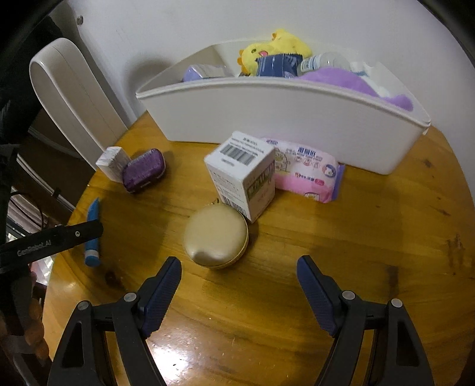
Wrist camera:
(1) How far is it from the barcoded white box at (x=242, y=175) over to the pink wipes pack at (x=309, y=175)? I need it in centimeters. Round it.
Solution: 7 centimeters.
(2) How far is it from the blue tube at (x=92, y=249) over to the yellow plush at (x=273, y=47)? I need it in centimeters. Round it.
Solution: 37 centimeters.
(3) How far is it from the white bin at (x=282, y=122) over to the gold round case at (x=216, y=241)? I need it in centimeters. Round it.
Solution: 12 centimeters.
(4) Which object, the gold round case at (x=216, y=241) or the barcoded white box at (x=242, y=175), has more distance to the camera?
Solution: The gold round case.
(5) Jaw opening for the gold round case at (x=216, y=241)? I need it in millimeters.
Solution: 54 millimeters.
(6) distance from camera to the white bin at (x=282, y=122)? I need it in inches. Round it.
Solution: 6 inches.
